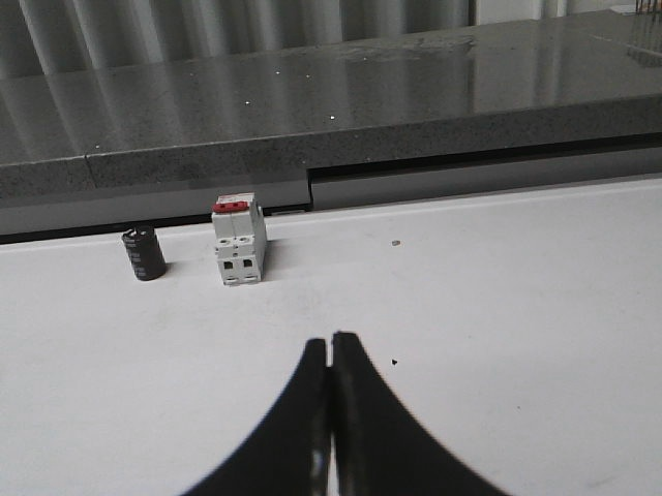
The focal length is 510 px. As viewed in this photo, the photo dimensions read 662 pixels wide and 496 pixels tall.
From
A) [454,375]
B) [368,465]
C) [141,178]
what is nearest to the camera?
[368,465]

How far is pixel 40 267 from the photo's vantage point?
54.0 centimetres

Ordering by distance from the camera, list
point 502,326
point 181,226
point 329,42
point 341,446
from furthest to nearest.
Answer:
1. point 329,42
2. point 181,226
3. point 502,326
4. point 341,446

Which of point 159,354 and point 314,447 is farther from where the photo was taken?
point 159,354

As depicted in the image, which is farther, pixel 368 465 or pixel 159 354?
pixel 159 354

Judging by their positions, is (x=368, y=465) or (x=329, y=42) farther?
(x=329, y=42)

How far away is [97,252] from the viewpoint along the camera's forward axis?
55.6cm

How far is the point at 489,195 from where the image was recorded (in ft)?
1.875

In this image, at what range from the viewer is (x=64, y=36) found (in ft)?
3.419

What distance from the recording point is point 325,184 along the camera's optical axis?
0.579 meters

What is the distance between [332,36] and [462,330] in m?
0.806

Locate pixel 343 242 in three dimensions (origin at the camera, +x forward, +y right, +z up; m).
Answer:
(0.517, 0.017, -0.006)

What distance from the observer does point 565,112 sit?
1.702ft

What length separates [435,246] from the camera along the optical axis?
49.2 centimetres

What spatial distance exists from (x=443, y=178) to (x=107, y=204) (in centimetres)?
38.3

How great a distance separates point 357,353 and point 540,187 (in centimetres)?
53.3

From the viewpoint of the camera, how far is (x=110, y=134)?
599mm

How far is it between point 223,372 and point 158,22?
2.839ft

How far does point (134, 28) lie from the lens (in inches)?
40.86

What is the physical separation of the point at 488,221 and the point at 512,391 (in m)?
0.232

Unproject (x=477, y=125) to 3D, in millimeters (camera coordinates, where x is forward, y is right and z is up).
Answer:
(524, 154, 113)

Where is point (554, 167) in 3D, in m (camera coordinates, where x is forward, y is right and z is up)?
(0.570, 0.253, 0.076)

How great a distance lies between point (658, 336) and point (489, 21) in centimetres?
83.7
